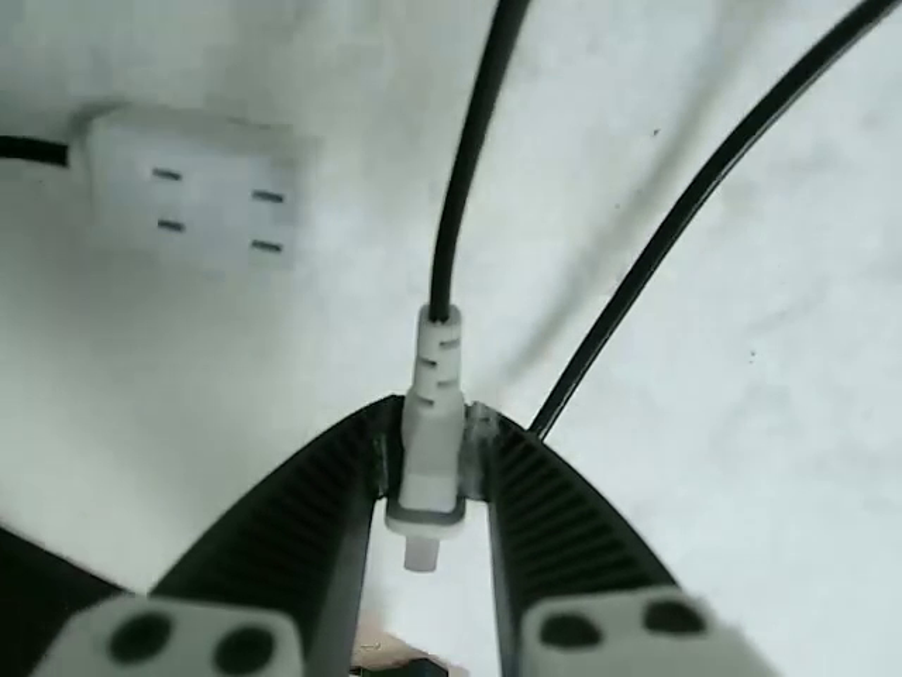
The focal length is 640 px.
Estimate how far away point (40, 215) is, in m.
0.165
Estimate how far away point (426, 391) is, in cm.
12.1
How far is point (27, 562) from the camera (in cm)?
22.9
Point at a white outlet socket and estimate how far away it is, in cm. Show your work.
Pixel: (189, 186)
Opposite edges: (90, 176), (298, 201)
Size in pixels = sqrt((298 - 90)^2 + (201 - 176)^2) = 209 px
True size: about 4.8 cm
Distance from the camera = focal length * true size / size in pixels = 640 * 4.8 / 209 = 14.7 cm
